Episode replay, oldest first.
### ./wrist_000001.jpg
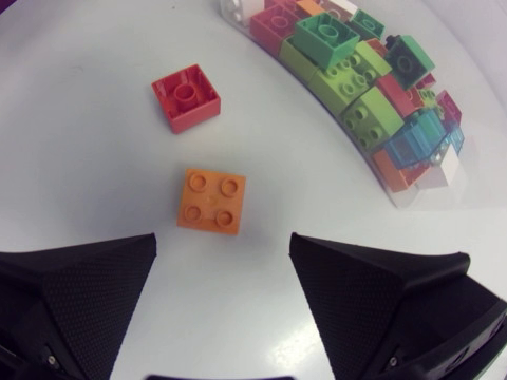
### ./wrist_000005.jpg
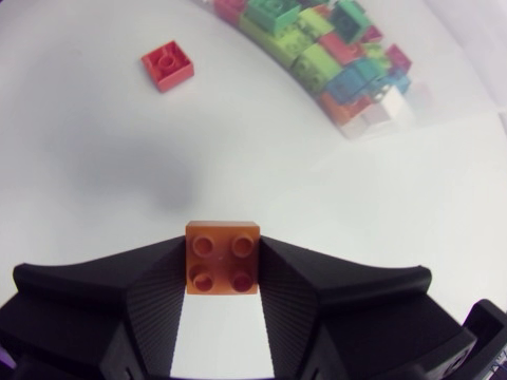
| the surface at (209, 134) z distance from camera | 181 millimetres |
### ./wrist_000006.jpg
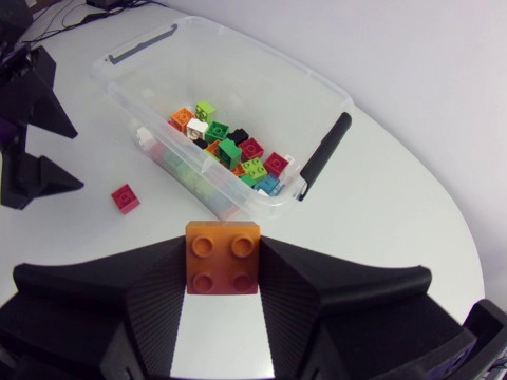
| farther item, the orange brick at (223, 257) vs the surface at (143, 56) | the surface at (143, 56) |
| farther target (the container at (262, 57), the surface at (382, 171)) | the surface at (382, 171) |
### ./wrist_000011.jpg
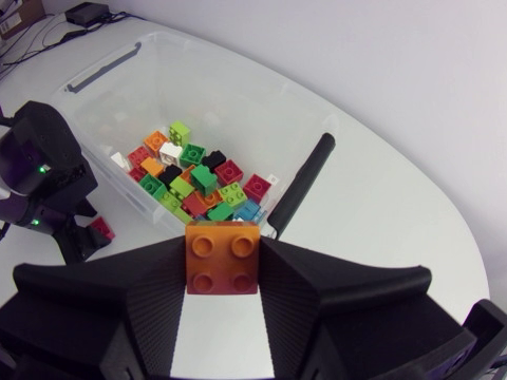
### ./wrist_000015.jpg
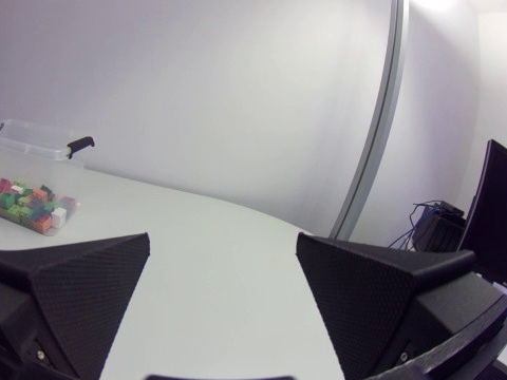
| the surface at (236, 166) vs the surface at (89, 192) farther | the surface at (236, 166) |
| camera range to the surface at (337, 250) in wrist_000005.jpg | 193 millimetres |
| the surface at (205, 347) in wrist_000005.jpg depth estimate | 167 millimetres |
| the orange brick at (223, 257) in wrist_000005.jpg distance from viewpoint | 93 millimetres |
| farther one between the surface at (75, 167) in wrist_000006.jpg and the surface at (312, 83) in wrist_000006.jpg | the surface at (75, 167) in wrist_000006.jpg |
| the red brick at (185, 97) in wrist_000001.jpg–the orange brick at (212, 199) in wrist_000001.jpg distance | 67 millimetres |
